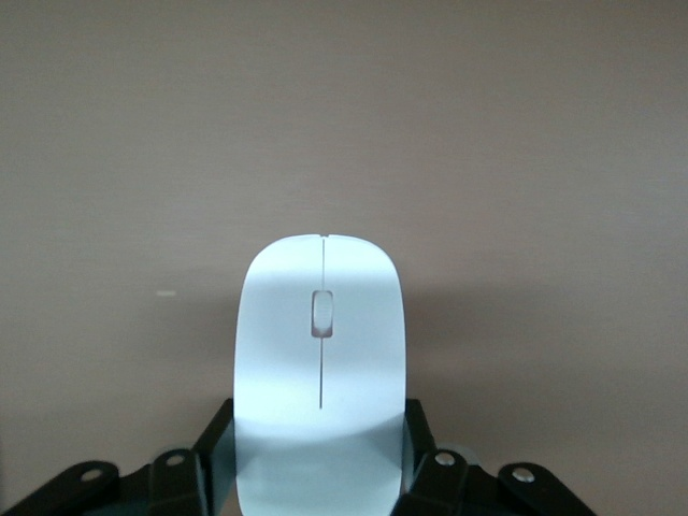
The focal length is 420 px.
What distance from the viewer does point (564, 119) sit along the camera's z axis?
0.231 metres

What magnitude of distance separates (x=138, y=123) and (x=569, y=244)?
240 mm

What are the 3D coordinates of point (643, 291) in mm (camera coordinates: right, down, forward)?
(168, 17, 235)

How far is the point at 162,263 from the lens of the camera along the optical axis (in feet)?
0.701

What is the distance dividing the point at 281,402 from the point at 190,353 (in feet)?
0.323

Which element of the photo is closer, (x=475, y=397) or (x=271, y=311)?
(x=271, y=311)

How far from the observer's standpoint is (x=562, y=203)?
0.231 metres

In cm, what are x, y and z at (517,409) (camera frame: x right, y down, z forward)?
(9.4, 8.1, 22.9)

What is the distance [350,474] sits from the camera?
0.455ft

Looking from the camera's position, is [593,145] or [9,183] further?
[593,145]

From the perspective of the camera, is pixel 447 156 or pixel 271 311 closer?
pixel 271 311

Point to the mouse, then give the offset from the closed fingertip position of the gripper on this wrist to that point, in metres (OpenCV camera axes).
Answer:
[318,366], offset (0.001, -0.028, -0.025)

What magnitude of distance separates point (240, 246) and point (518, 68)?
18.0 centimetres

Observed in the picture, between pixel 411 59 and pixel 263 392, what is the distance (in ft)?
0.610

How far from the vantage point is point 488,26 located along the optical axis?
0.227 metres

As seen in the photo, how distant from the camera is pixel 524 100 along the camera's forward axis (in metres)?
0.229

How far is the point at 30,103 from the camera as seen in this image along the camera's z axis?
208 mm

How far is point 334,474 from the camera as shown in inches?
5.44
